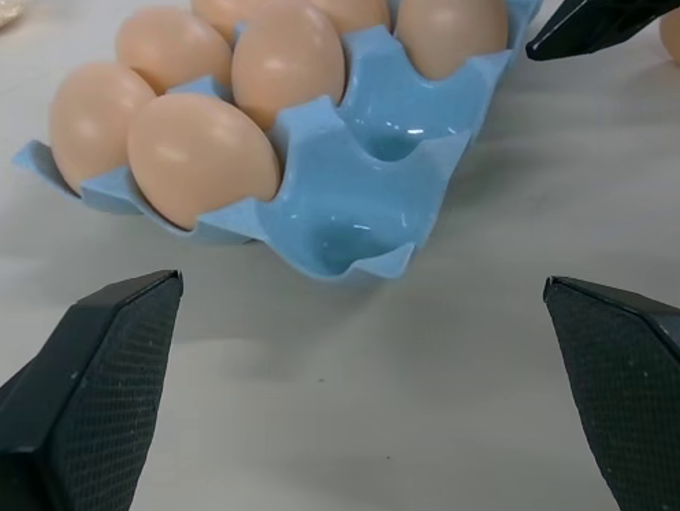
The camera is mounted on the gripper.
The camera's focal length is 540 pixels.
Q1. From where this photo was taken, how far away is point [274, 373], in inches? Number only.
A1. 5.8

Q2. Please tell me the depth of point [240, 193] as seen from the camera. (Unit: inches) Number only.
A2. 6.0

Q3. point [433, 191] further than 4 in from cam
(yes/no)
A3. Yes.

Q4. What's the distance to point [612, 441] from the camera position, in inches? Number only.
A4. 3.2

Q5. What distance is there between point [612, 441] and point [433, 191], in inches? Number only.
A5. 3.6

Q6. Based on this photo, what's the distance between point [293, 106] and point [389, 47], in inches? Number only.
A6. 1.7

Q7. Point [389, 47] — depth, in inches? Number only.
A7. 7.4

